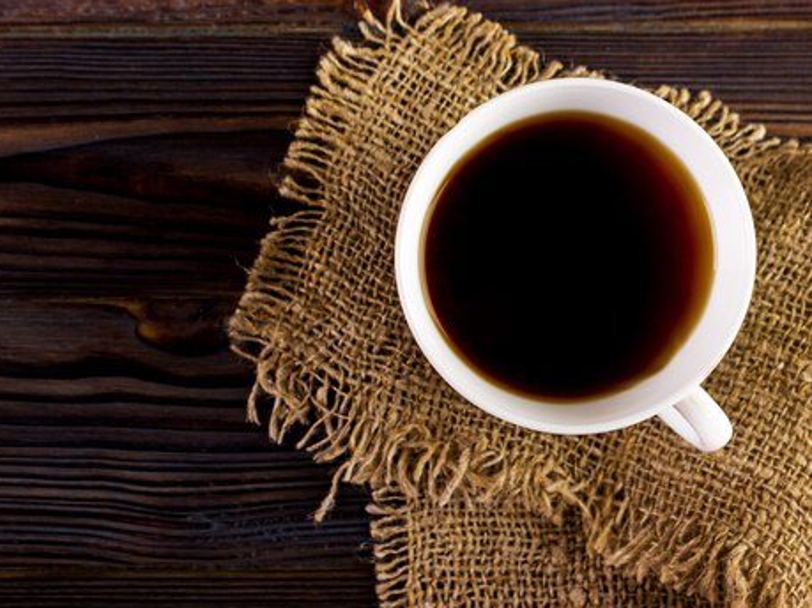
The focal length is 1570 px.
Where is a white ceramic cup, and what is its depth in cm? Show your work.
Pixel: (701, 340)
Edge pixels: (482, 106), (726, 442)
Apparent span = √((726 - 482)² + (442 - 106)²) = 415 px
Physical span ≈ 10.6 cm
Depth = focal length · physical span / apparent span = 1570 · 10.6 / 415 = 40.1 cm
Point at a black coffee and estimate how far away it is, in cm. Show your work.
Pixel: (566, 257)
Edge pixels: (446, 334), (687, 175)
Apparent span = √((687 - 446)² + (334 - 175)²) = 289 px
Physical span ≈ 7.7 cm
Depth = focal length · physical span / apparent span = 1570 · 7.7 / 289 = 41.8 cm
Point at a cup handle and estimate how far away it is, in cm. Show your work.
Pixel: (697, 421)
Edge pixels: (671, 405), (729, 439)
Apparent span = √((729 - 671)² + (439 - 405)²) = 67 px
Physical span ≈ 1.7 cm
Depth = focal length · physical span / apparent span = 1570 · 1.7 / 67 = 39.8 cm
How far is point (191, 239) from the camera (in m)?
0.461
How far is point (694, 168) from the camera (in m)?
0.405
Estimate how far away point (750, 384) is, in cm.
43.7
